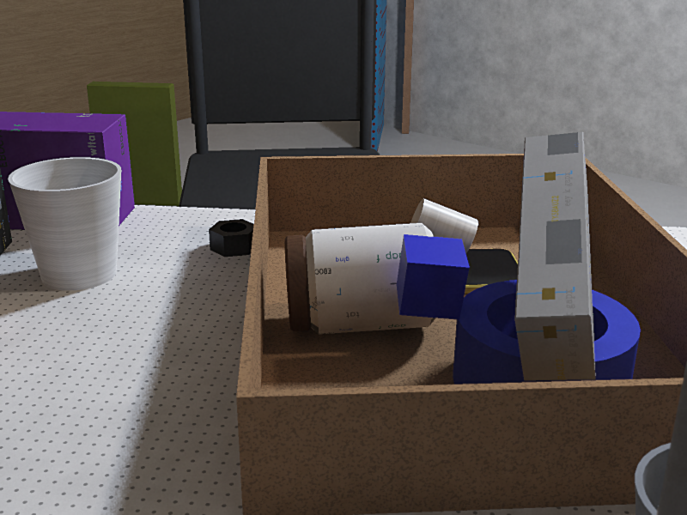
depth of the nut at x=231, y=238
Approximately 29.3 in.
For this image, is the camera closer to the point at x=463, y=89 or not, when compared with the point at x=325, y=286?
No.
Not the pixel distance, the real one: how far is the jar at x=348, y=279 from the cylinder at x=446, y=222?
Approximately 6.4 in.
Distance from the cube at x=432, y=276 to the nut at x=231, y=238?
Approximately 10.8 in.
Do you think the jar at x=348, y=279 or the cylinder at x=446, y=222 is closer to the camera?
The jar.
Range to the cube at x=432, y=276?
Approximately 20.5 in.
how far between the point at x=112, y=202 and the point at x=325, y=286
Approximately 8.3 in.
